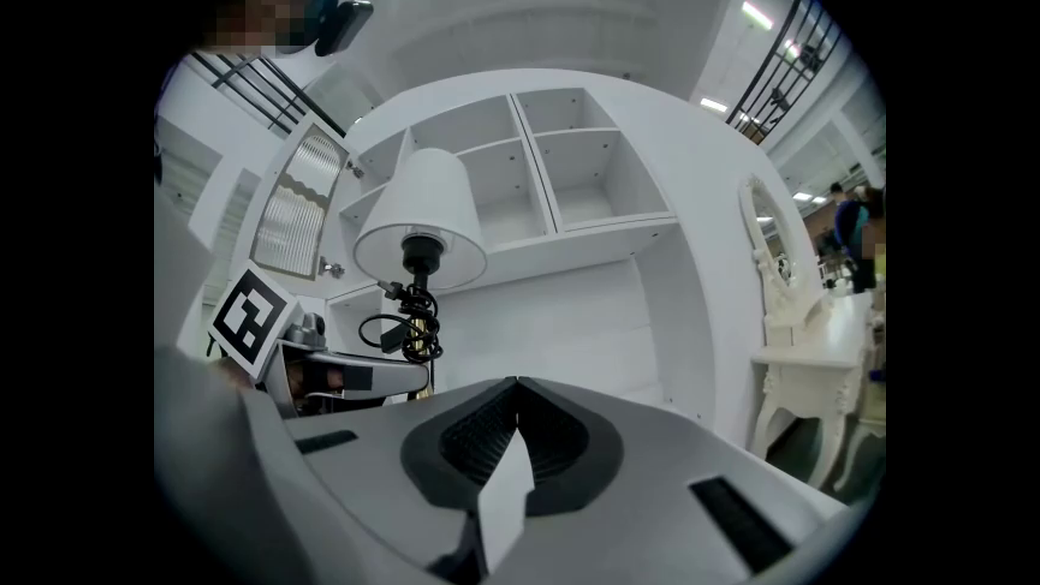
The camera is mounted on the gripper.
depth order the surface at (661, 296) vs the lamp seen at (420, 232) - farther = the surface at (661, 296)
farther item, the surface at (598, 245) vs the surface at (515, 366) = the surface at (515, 366)
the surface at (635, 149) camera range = 0.357 m
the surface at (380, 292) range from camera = 0.389 m
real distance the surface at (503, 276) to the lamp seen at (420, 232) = 0.340 m
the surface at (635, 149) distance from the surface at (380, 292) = 0.752 m
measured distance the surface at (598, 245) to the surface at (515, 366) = 0.432 m
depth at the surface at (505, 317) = 0.586 m
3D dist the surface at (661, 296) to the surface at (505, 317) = 0.473 m
